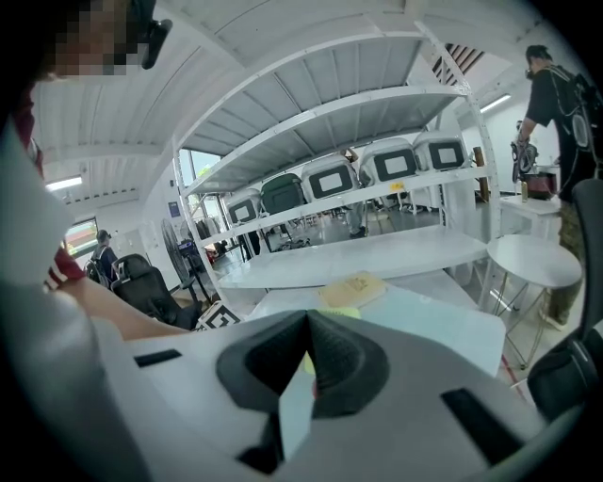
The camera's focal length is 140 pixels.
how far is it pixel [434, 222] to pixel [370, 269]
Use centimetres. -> It's about 250.7 cm.
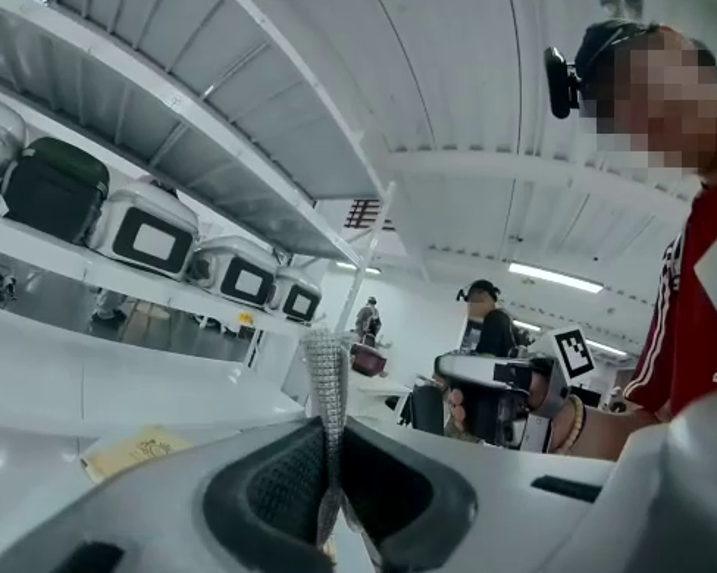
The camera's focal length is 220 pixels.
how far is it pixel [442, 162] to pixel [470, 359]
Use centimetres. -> It's about 223.1 cm.
